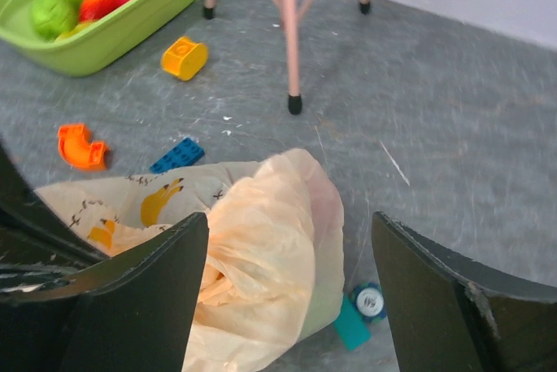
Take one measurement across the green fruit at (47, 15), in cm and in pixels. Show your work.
Physical span ≈ 6.1 cm
Edges: (32, 23), (71, 4)
Apparent span = √((71 - 32)² + (23 - 4)²) = 43 px
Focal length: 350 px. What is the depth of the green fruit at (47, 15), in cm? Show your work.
Depth = focal length × physical span / apparent span = 350 × 6.1 / 43 = 49.7 cm
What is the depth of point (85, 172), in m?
0.445
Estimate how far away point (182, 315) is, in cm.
11.2
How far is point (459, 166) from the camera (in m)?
0.439
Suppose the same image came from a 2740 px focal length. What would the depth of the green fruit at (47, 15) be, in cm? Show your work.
Depth = focal length × physical span / apparent span = 2740 × 6.1 / 43 = 388.7 cm
